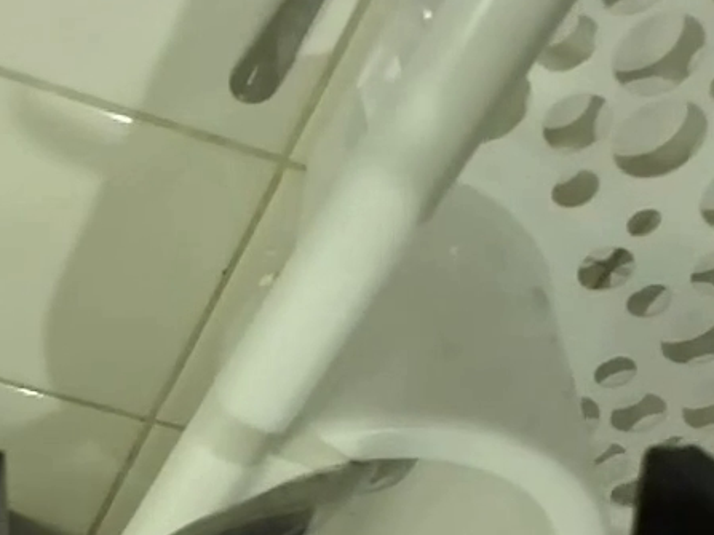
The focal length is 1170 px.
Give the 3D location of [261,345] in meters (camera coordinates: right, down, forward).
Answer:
(-0.020, 0.016, 0.242)

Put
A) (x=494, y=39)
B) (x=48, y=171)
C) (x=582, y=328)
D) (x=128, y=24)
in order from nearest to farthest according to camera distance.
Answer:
(x=494, y=39) < (x=128, y=24) < (x=48, y=171) < (x=582, y=328)

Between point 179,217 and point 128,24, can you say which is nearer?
point 128,24

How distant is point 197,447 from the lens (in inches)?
10.02

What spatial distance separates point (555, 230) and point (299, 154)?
0.08m

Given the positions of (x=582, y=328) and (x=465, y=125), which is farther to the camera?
(x=582, y=328)

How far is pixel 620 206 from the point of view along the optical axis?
36.3 cm

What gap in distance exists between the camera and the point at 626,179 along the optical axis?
0.36m

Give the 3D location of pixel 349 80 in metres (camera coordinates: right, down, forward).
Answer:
(-0.003, -0.052, 0.337)

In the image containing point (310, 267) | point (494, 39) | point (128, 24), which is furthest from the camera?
point (128, 24)

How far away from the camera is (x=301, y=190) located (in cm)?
35.6

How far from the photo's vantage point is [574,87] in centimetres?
33.4

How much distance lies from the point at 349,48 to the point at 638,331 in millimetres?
139

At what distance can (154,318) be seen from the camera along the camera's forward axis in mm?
376

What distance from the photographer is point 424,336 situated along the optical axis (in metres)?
0.30

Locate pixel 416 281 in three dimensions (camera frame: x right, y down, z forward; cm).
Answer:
(1.5, 0.4, 32.3)

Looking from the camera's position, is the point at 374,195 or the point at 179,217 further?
the point at 179,217

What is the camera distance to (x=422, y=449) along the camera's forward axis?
10.94 inches

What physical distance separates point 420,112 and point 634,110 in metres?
0.14

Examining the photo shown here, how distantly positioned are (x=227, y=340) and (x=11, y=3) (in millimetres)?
134

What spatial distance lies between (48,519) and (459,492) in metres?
0.17

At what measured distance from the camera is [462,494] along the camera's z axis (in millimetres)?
329

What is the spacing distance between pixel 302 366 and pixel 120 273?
0.438 ft
